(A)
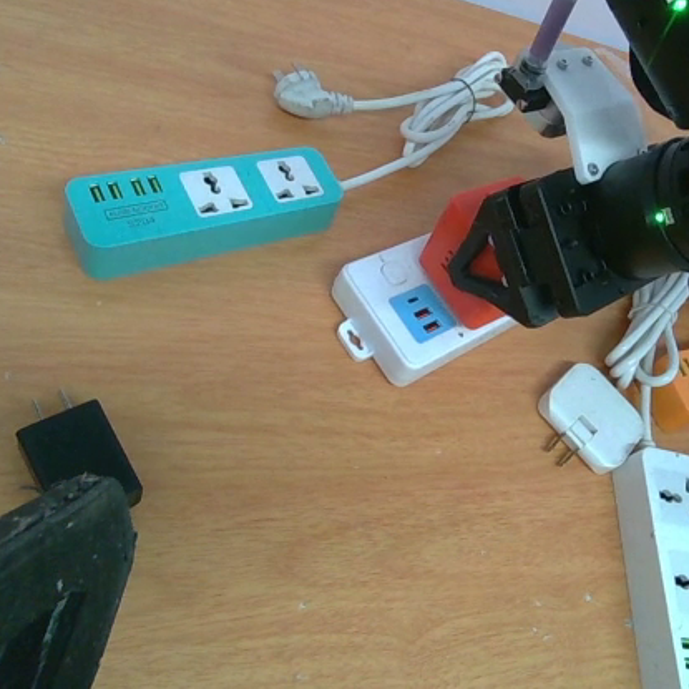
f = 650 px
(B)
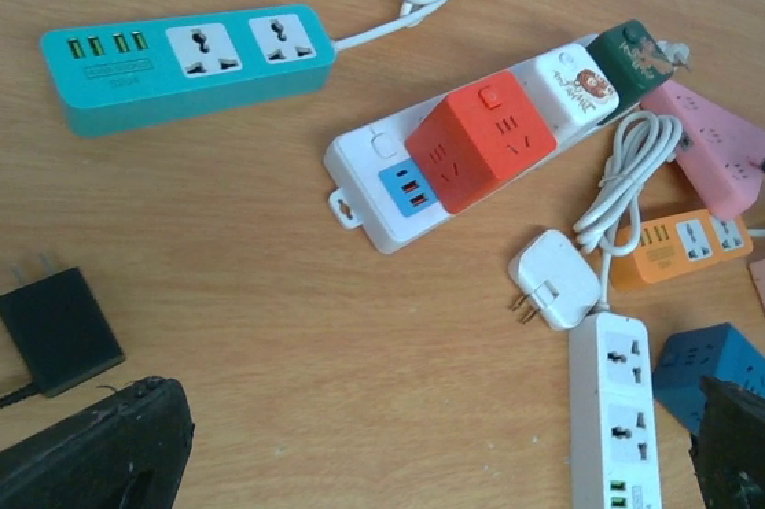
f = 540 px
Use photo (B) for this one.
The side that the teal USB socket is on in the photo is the left.
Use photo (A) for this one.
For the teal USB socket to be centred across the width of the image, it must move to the right.
